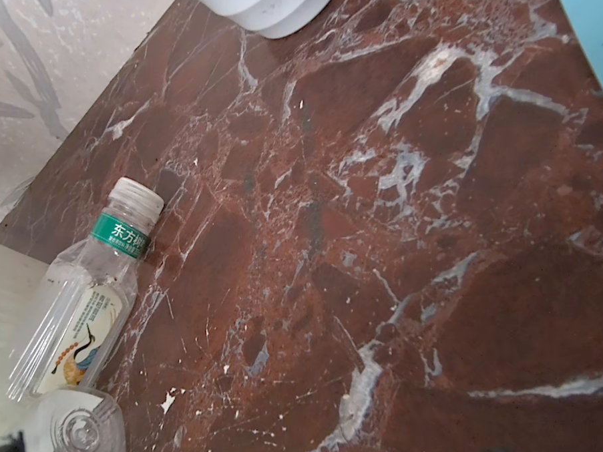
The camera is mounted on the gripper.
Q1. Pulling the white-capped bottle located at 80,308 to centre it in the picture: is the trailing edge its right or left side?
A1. left

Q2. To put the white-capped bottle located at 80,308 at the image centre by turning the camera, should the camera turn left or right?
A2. left

